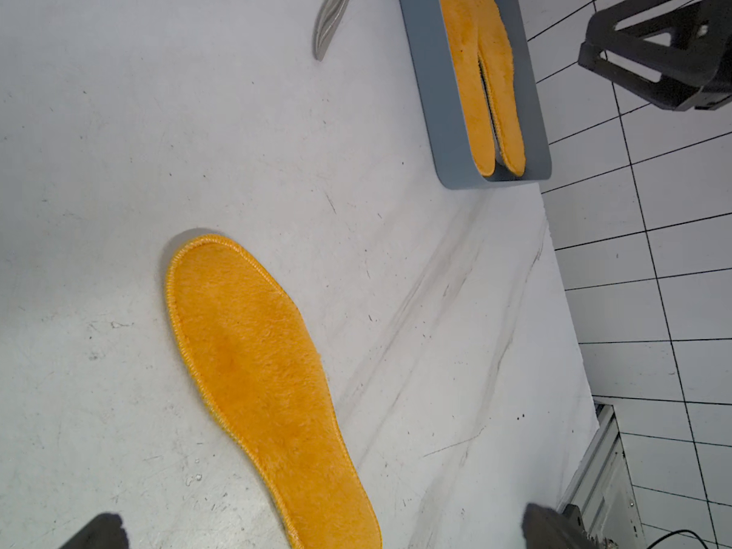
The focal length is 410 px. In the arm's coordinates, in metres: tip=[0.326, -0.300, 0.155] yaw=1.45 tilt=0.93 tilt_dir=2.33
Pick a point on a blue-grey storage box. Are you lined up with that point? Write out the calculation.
Blue-grey storage box: at (458, 170)
Where the gripper would land if lowered straight down: (132, 453)
Offset right in the image ≈ 0.265 m
Offset up in the image ≈ 0.213 m
Image right, in the arm's axes = (cos(yaw), sin(yaw)) = (cos(1.45), sin(1.45)) = (0.121, 0.993)
Image up, in the arm's axes = (-sin(yaw), cos(yaw)) = (-0.993, 0.121)
Move = offset right × image right + offset up × image up = 0.265 × (0.121, 0.993) + 0.213 × (-0.993, 0.121) = (-0.179, 0.289) m
Target = tip + move = (0.326, -0.300) + (-0.179, 0.289) = (0.147, -0.011) m
Distance to move = √((-0.179)² + 0.289²) = 0.340 m
Lined up (within 0.02 m)? 0.340 ≥ 0.02, so no
